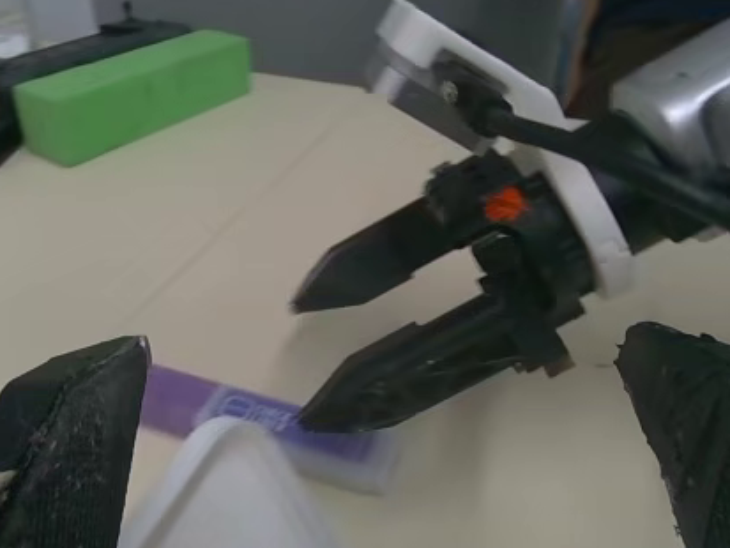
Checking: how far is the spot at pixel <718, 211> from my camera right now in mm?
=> 172mm.
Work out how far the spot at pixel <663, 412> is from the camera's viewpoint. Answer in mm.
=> 91mm.
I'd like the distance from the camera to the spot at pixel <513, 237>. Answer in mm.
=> 209mm.
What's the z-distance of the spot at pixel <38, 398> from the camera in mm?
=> 73mm.
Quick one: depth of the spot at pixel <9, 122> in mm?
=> 525mm.
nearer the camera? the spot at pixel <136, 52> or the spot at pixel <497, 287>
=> The spot at pixel <497, 287>.
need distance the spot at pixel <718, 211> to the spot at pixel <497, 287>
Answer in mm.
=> 65mm.
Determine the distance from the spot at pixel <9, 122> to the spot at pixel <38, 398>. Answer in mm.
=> 527mm.
